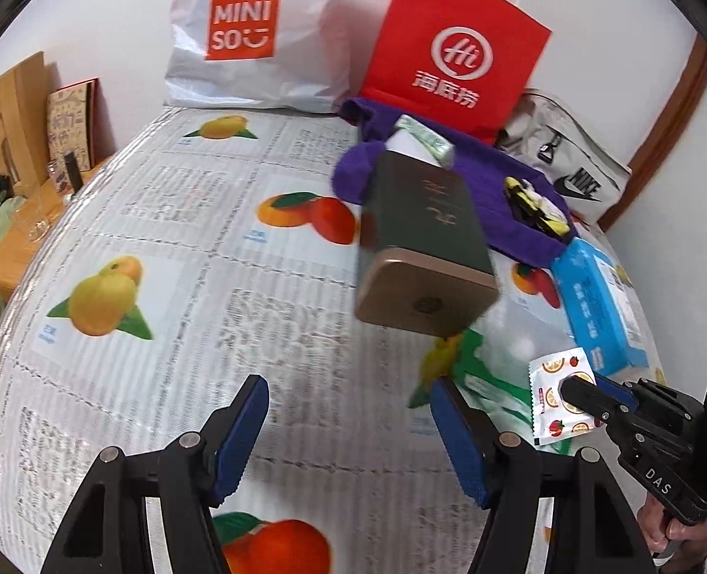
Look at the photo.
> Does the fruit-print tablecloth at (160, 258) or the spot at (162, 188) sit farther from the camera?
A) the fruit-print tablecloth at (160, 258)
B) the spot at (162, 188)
B) the spot at (162, 188)
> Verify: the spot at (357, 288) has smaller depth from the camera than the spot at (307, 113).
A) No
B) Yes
B) Yes
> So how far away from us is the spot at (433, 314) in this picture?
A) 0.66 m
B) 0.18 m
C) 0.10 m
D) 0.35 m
B) 0.18 m
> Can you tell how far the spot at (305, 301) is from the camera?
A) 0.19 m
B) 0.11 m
A) 0.19 m
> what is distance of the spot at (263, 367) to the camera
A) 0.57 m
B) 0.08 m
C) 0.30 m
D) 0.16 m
D) 0.16 m
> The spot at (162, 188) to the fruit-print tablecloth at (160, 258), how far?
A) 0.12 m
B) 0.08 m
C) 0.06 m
B) 0.08 m
